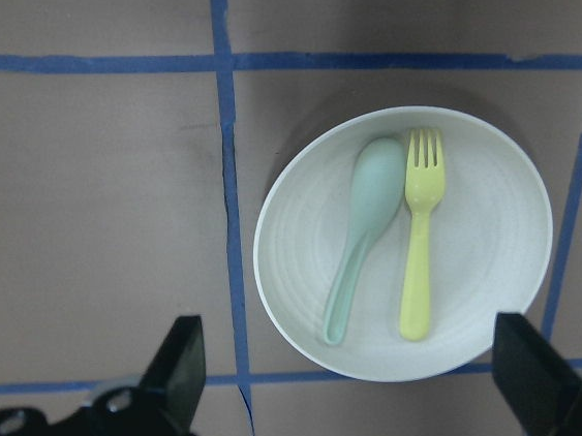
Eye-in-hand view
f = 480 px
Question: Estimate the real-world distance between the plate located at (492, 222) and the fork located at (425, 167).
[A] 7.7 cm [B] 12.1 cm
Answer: A

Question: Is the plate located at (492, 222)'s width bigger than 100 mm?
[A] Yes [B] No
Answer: A

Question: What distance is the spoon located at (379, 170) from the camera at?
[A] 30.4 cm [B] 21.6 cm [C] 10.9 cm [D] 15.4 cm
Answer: A

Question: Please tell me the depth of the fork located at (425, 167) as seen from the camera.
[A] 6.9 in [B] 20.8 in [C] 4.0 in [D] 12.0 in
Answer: D

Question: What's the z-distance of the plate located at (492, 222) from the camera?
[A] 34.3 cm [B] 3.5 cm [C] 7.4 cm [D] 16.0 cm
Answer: A

